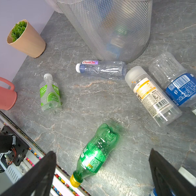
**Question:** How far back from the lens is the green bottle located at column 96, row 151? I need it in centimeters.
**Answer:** 26.4 cm.

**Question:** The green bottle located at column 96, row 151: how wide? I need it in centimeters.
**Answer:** 5.9 cm.

